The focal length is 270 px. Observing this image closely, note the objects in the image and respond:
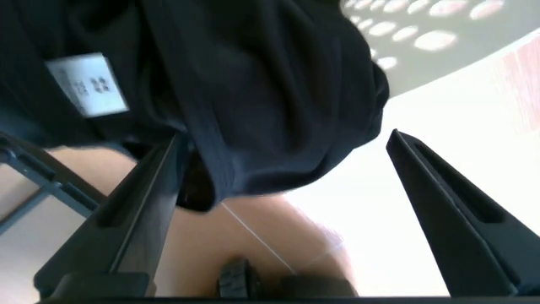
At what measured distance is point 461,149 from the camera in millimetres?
549

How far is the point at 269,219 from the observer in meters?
0.570

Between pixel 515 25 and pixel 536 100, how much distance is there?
0.547 m

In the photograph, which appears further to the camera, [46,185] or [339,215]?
[339,215]

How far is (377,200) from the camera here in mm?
579

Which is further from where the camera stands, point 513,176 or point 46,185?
point 513,176

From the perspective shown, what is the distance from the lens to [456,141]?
0.540 metres

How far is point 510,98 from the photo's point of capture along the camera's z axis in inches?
20.26

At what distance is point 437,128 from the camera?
0.523m

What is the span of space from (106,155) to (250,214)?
11.34 inches

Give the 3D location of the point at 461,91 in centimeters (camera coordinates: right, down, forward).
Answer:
(35.9, -11.0, 49.7)

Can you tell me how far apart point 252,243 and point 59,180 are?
38.5 centimetres

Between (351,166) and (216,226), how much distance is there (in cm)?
30.0

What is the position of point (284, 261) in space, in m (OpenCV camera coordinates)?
(0.040, 0.252, 0.623)

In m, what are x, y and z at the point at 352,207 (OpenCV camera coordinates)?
(0.180, 0.119, 0.579)

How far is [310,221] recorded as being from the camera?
0.583m

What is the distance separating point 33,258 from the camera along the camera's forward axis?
1.809ft

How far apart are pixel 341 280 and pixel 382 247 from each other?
0.441 feet

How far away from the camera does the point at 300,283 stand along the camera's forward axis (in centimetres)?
64.5

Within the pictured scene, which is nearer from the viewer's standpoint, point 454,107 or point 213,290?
point 454,107

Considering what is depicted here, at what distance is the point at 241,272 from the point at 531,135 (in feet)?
2.195
